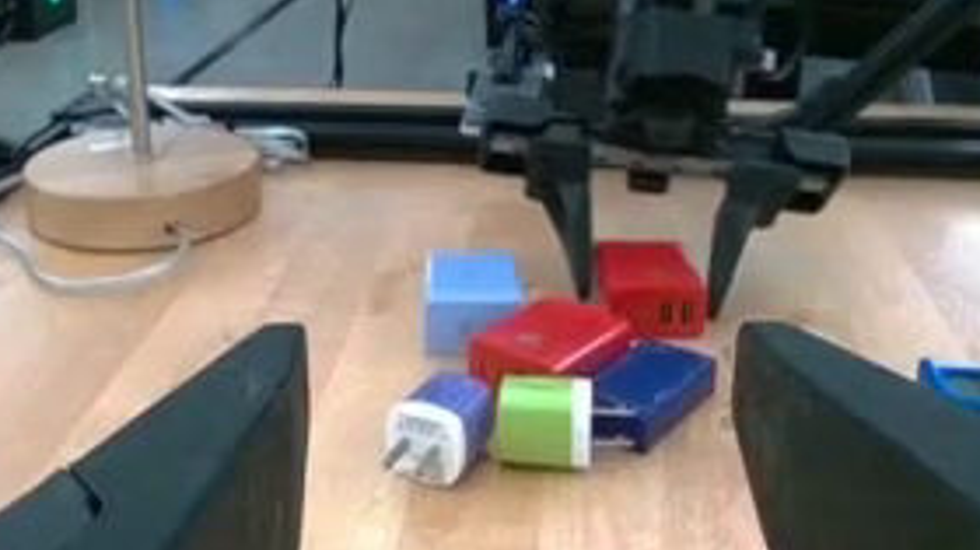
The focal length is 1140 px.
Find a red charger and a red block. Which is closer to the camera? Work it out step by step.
Red charger: pixel (649, 278), depth ~ 53.7 cm
Red block: pixel (561, 338), depth ~ 46.5 cm
Depths: 46.5 < 53.7
Answer: red block
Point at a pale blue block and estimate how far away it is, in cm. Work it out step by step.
Pixel: (477, 292)
Endpoints: (425, 304), (523, 304)
Size in the image = 523 - 425 = 98 px
Real size ~ 4.3 cm
Distance = focal length * real size / size in the image = 1140 * 4.3 / 98 = 50.0 cm
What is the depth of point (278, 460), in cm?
9.1
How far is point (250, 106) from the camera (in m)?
0.847
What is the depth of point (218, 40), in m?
4.543
